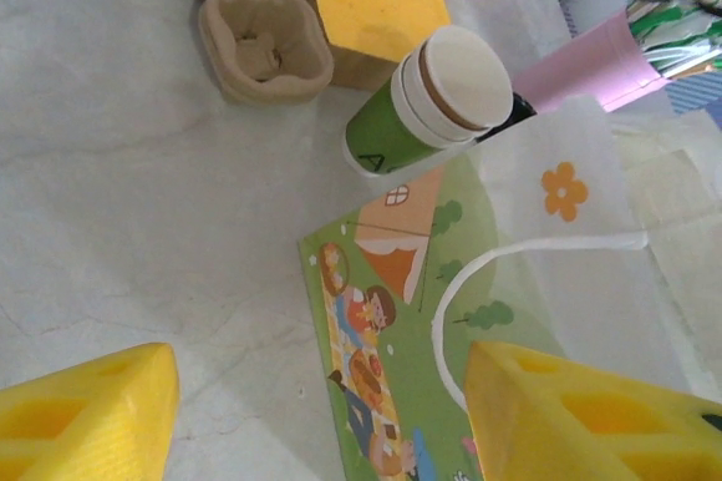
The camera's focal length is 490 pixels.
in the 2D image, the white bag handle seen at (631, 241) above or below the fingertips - above
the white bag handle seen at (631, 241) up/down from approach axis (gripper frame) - down 2.5 centimeters
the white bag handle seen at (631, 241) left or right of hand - right
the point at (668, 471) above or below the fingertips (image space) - below
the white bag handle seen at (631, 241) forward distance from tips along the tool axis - 8.3 centimeters
